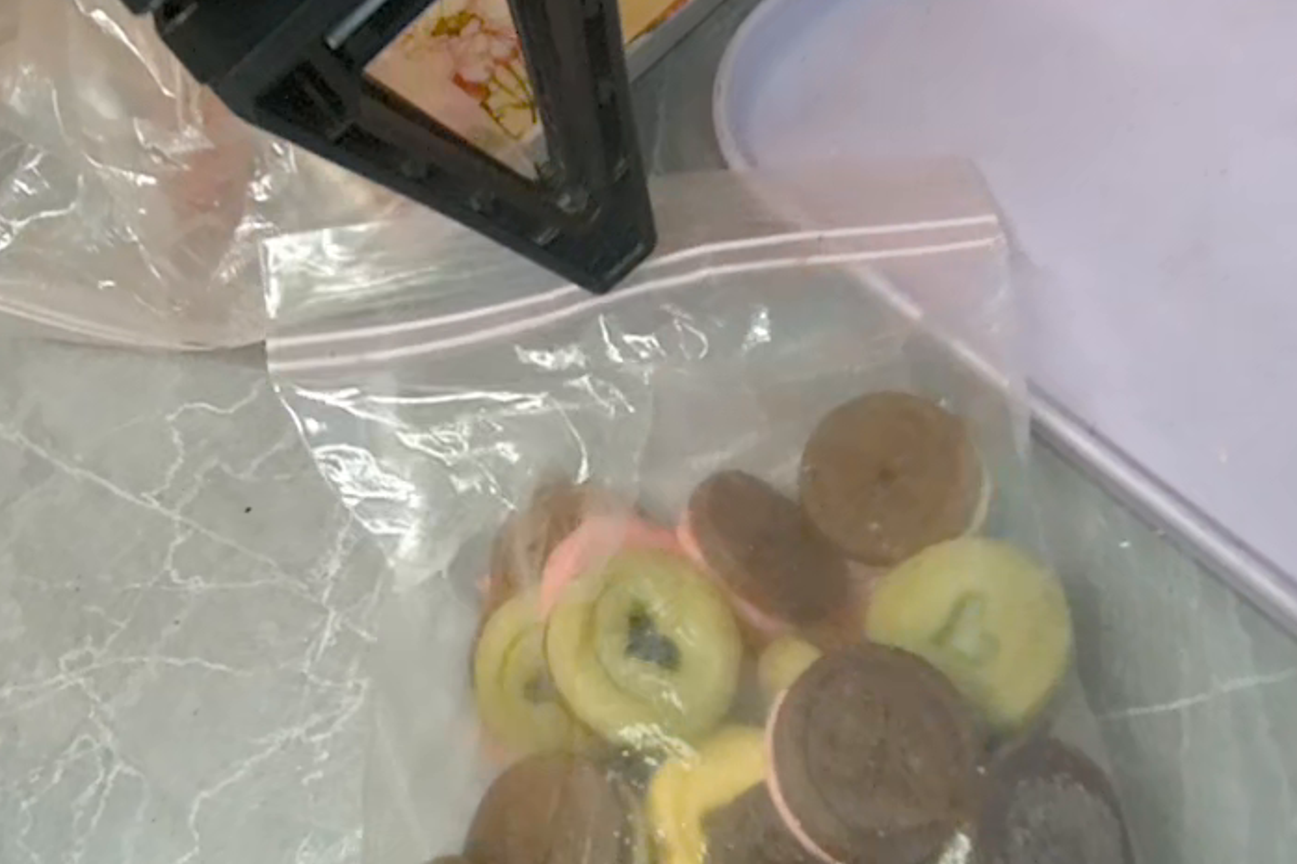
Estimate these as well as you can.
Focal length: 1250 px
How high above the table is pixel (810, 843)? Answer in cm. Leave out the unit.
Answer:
2.7
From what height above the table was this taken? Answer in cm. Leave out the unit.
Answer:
21.1
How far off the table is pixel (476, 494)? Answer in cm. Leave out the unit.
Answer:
0.0
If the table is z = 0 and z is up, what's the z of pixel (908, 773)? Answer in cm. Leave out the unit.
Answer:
2.7
